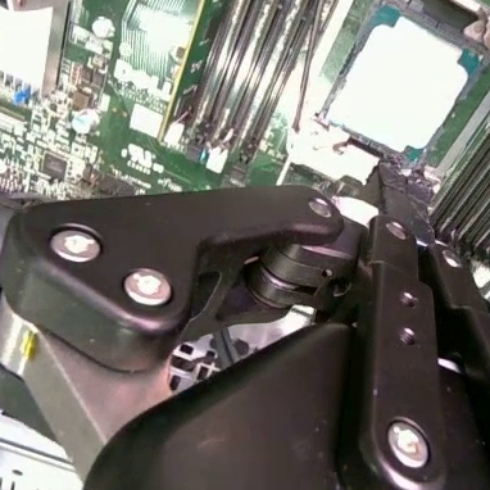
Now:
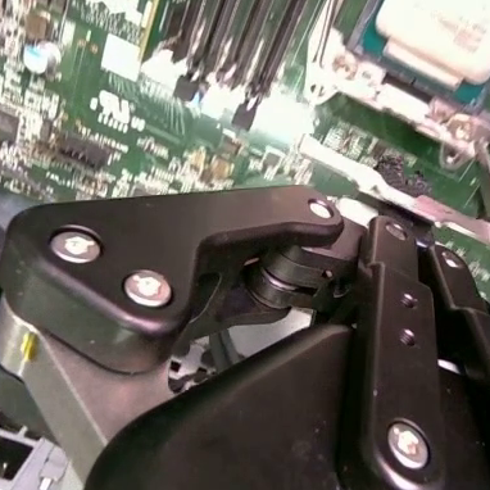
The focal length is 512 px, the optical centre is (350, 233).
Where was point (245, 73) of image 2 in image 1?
[240, 134]
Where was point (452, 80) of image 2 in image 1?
[399, 143]
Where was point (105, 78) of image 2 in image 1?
[133, 135]
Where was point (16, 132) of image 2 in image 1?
[64, 172]
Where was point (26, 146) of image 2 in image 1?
[72, 183]
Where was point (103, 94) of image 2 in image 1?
[131, 146]
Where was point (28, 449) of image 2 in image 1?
hidden
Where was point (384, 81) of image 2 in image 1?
[347, 143]
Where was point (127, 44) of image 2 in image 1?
[149, 111]
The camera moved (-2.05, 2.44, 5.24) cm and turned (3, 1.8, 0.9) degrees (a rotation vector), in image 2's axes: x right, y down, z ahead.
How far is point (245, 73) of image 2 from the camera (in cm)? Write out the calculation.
In image 1: (240, 134)
Lens distortion: small
With the camera's turn undone = (240, 134) rotated by (-3, -1.8, -0.9) degrees = (223, 163)
Shift in y = 163 - 73 = 90 px
Pixels from centre = 163 - 233 = -70 px
Depth = (focal length · move down - pixels from centre · move ahead) / shift = (512 · 2.44 - (-70) · 5.24) / 90 = (1249.28 - (-366.8)) / 90 = 1616.08 / 90 = 18.0 cm
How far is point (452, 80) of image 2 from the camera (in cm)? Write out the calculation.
In image 1: (399, 143)
Lens distortion: small
With the camera's turn undone = (399, 143) rotated by (-3, -1.8, -0.9) degrees = (381, 170)
Shift in y = 170 - 80 = 90 px
Pixels from centre = 170 - 233 = -63 px
Depth = (focal length · move down - pixels from centre · move ahead) / shift = (512 · 2.44 - (-63) · 5.24) / 90 = (1249.28 - (-330.12)) / 90 = 1579.4 / 90 = 17.5 cm
